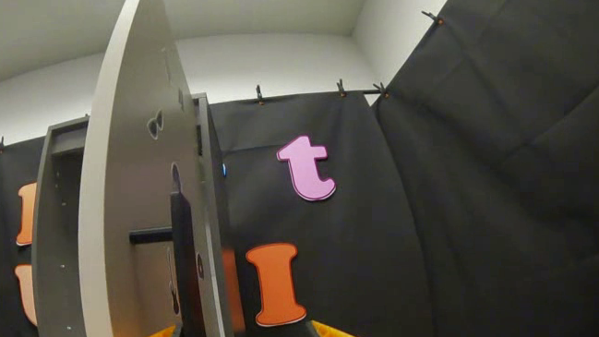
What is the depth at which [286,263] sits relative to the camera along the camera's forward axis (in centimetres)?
65.1

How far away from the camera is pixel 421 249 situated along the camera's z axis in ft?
2.304

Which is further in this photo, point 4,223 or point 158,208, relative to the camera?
point 4,223

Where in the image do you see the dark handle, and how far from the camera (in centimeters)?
[188, 296], 10.6 centimeters

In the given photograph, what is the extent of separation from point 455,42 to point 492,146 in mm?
313

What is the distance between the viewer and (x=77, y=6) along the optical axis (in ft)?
3.864

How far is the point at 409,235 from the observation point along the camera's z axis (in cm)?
71.7

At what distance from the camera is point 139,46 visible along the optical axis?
0.555ft

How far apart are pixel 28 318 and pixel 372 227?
1.011 m

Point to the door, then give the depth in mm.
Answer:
(128, 221), 118 mm

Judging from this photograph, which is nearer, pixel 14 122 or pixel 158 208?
pixel 158 208

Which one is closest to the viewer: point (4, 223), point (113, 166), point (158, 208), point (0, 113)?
point (113, 166)

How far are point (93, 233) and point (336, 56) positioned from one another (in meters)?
1.951

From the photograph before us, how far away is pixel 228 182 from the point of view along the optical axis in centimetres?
74.9

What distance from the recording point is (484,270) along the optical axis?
0.540m

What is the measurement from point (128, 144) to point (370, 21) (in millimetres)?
1984

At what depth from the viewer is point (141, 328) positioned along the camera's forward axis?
0.332 ft

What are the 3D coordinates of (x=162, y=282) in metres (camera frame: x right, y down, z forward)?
(-0.076, 0.074, 0.145)

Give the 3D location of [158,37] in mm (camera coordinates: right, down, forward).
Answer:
(-122, -141, 227)
